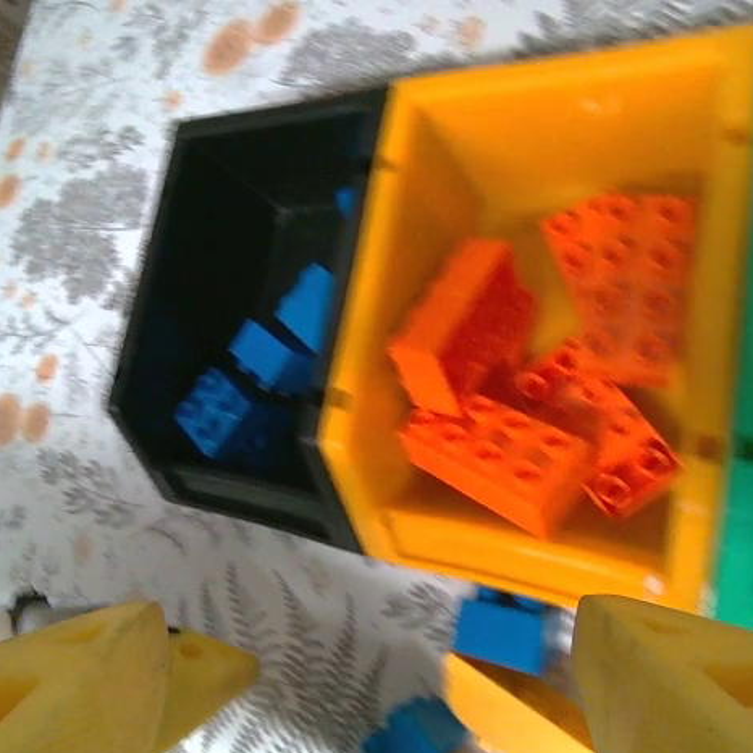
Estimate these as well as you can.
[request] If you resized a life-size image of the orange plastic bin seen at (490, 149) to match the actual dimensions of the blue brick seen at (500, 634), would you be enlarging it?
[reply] no
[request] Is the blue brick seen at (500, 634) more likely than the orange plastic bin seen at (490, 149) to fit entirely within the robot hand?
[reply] yes
